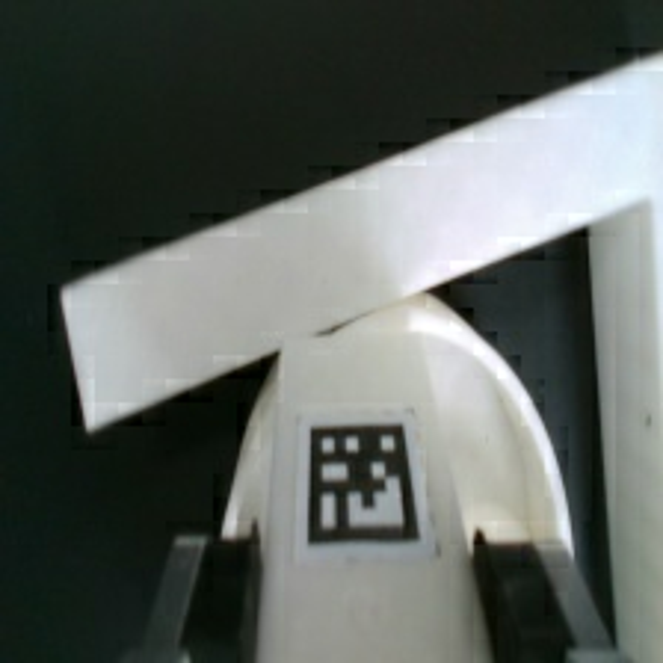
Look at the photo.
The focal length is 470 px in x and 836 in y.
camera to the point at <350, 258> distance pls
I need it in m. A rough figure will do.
0.12 meters

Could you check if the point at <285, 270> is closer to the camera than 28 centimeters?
yes

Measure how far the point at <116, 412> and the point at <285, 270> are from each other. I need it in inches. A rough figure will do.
2 inches

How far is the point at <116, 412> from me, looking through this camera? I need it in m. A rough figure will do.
0.12 meters

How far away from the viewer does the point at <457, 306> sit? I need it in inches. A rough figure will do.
6 inches

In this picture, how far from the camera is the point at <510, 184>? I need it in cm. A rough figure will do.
12 centimeters

